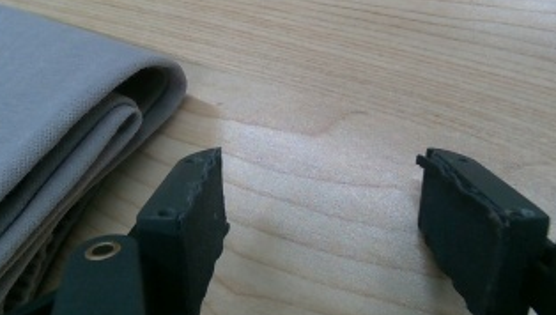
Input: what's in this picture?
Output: A folded grey cloth lies on a light wood-grain surface, with two dark gripper fingers reaching in from the bottom of the view.
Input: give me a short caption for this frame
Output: Open gripper above a wooden surface beside a folded grey cloth.
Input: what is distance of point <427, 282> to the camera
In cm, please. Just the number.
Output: 10.1
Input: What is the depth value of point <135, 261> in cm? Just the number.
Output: 6.2
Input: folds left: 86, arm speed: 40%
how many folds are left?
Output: 86 folds
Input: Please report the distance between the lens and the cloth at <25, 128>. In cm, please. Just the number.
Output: 10.6
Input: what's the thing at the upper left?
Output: It's a folded piece of grey fabric.
